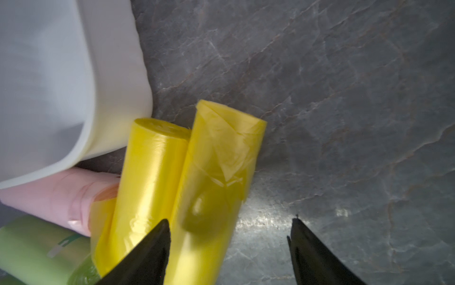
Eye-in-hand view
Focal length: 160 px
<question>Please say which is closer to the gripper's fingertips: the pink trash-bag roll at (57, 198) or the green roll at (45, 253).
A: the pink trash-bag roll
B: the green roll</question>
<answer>A</answer>
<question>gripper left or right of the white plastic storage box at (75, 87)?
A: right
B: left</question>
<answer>A</answer>
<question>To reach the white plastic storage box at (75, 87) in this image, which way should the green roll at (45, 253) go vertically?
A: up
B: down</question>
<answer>A</answer>
